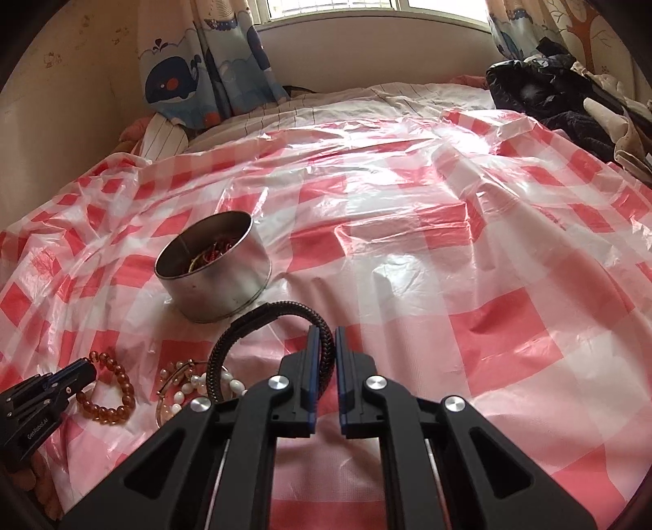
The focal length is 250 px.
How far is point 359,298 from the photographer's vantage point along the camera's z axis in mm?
162

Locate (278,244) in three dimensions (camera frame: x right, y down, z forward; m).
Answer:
(-0.046, -0.026, 0.231)

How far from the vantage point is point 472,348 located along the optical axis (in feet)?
0.39

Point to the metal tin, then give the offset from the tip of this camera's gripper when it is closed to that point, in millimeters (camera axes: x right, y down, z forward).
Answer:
(214, 270), offset (-81, -38, 35)

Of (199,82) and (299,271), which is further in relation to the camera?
(199,82)

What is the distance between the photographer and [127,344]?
168 mm

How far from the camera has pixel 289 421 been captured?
6.4 centimetres

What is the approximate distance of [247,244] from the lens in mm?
182

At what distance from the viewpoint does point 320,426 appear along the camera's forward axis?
4.55 inches

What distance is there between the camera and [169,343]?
17.2 centimetres

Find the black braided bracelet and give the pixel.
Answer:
(261, 321)

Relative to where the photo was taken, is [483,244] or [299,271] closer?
[483,244]

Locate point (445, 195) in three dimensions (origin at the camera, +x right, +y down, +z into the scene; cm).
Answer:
(11.4, -7.6, 21.7)

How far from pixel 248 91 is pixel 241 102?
0.175 feet

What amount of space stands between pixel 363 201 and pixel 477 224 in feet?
0.37

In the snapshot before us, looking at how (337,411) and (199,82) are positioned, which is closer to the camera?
(337,411)

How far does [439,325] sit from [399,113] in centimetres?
65.5

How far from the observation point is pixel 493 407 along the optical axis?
0.09 m

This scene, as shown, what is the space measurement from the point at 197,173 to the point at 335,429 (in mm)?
564
